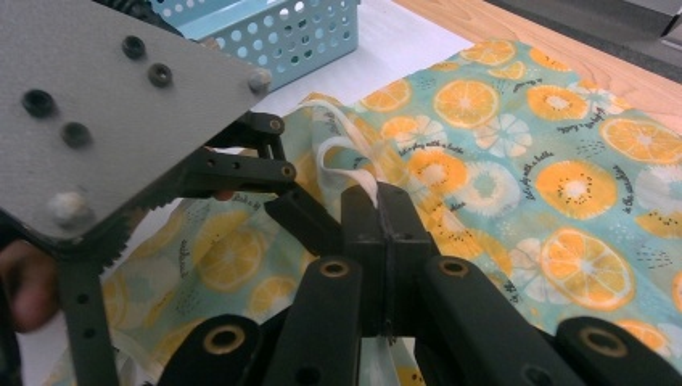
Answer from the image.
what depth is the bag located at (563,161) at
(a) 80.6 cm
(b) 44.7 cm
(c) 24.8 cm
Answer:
c
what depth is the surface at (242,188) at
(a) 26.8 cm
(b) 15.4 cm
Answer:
b
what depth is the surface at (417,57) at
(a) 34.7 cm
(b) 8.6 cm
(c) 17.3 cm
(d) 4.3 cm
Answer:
a
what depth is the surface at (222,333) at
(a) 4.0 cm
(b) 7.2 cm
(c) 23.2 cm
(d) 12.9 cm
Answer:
b
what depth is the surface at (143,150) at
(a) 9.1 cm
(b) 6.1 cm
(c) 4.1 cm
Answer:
b
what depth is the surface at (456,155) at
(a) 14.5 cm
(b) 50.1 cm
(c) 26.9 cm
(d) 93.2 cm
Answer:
c
